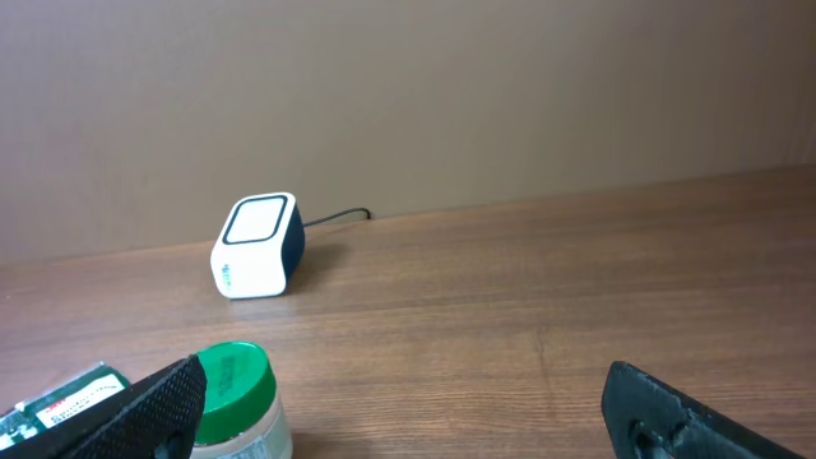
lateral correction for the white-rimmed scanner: Left 6.7 inches
